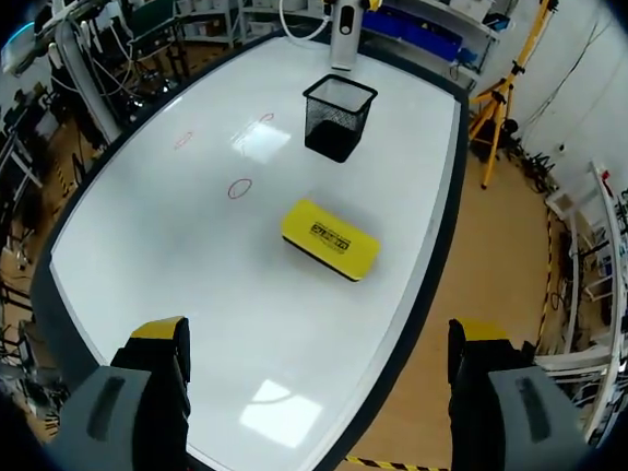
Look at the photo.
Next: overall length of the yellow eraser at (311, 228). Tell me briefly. Approximately 11.2 cm.
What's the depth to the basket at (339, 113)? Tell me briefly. Looks like 25.6 cm.
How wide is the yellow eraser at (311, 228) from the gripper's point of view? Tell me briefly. Best guess: 5.2 cm.
